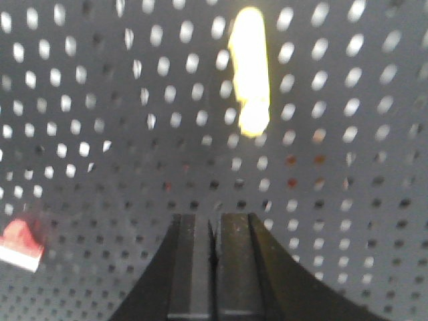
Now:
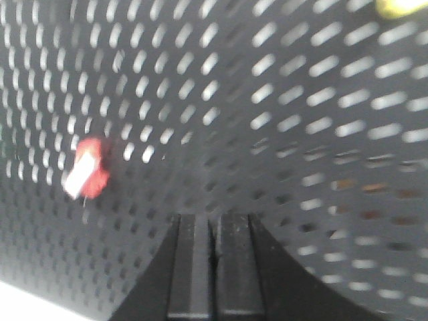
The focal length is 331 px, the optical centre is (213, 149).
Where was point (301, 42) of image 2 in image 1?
[180, 107]
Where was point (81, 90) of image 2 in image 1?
out of view
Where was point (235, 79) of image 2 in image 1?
[132, 142]
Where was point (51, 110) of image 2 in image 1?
out of view
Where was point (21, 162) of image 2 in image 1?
out of view
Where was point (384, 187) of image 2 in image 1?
[275, 205]
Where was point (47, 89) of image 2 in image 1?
out of view
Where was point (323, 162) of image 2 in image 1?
[224, 195]
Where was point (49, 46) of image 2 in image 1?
out of view
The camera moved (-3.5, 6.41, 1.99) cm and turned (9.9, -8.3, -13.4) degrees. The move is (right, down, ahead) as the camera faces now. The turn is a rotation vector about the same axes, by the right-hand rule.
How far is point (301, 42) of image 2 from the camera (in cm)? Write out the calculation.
In image 1: (180, 107)
Lens distortion: small
With the camera's turn undone = (180, 107) rotated by (-9.9, 8.3, 13.4) degrees = (232, 163)
Disparity in y = 163 - 42 = 121 px
Pixels from centre = 163 - 149 = 14 px
Depth = (focal length × move down - pixels from centre × move ahead) / disparity = (331 × 6.41 - 14 × 1.99) / 121 = (2121.71 - 27.86) / 121 = 2093.85 / 121 = 17.3 cm
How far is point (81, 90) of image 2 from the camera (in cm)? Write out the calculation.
In image 1: out of view, so can't triangulate
Depth by eye ≈ 24.1 cm
